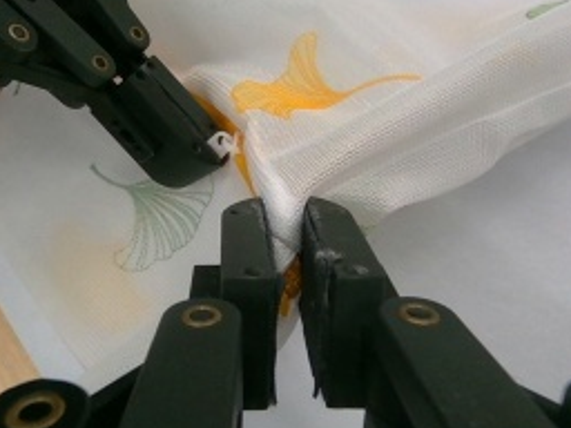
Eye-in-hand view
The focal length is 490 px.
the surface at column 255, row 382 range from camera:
0.079 metres.
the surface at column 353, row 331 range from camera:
0.078 metres.
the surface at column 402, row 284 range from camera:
0.163 metres.
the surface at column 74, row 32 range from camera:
0.130 metres.
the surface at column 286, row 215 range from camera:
0.106 metres.
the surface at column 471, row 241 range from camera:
0.166 metres.
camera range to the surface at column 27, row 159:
0.211 metres.
